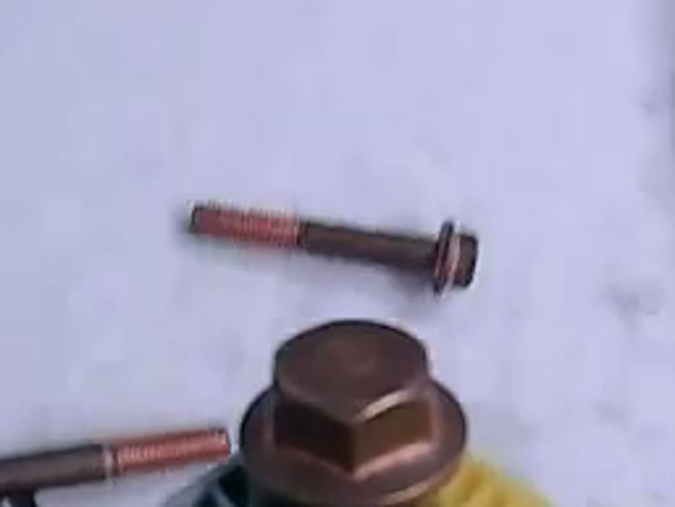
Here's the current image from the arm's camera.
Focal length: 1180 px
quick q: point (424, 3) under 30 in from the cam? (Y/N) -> Y.
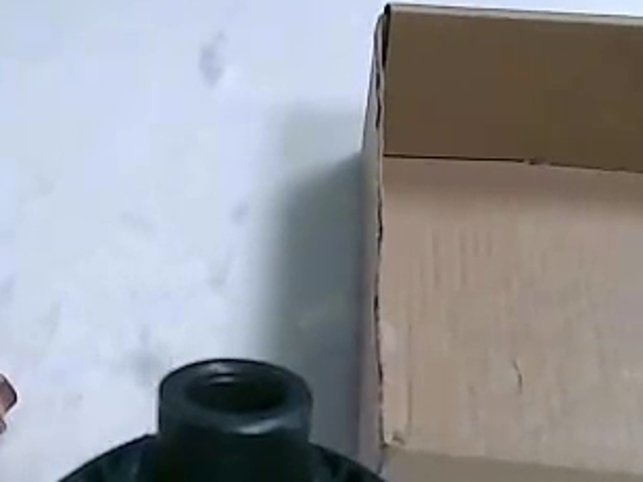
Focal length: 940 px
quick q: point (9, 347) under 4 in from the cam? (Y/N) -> N.
